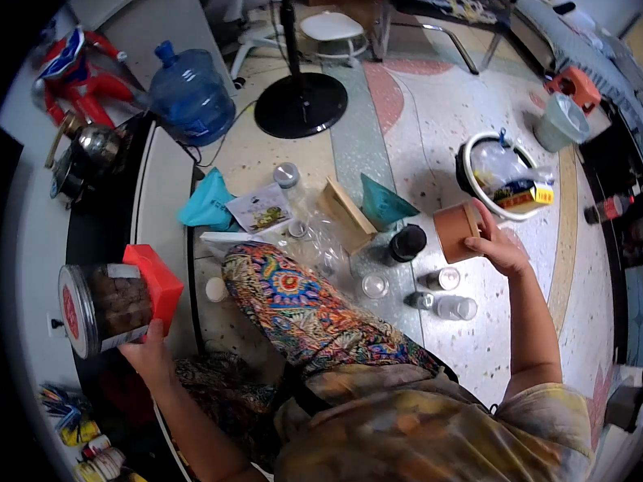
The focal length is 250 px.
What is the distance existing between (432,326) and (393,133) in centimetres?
72.3

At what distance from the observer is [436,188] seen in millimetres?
813

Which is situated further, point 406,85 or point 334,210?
point 406,85

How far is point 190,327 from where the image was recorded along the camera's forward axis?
64.3cm

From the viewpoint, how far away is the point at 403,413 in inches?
8.15

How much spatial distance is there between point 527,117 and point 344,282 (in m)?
1.245

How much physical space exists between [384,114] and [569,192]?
1.001m

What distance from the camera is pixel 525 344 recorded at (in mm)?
241

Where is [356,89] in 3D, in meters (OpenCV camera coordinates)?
(0.132, -0.673, 0.952)

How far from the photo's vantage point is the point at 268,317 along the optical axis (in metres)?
0.362

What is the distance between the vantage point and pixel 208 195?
0.620 m

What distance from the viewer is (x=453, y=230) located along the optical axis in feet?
1.183

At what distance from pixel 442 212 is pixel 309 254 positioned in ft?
1.512

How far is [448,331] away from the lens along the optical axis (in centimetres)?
70.4

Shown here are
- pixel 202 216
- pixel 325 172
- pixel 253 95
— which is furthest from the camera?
pixel 253 95

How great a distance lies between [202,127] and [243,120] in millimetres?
183

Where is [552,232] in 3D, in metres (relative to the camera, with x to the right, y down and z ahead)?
(0.982, -0.049, 0.735)

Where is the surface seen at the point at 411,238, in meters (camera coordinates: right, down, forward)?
(0.202, -0.007, 0.543)

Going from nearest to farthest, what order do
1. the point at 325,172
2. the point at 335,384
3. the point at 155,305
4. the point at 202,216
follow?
the point at 155,305 < the point at 335,384 < the point at 202,216 < the point at 325,172

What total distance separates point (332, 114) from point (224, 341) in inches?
36.62

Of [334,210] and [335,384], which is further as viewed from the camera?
[334,210]

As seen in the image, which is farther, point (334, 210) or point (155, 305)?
point (334, 210)

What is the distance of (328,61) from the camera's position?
3.320ft
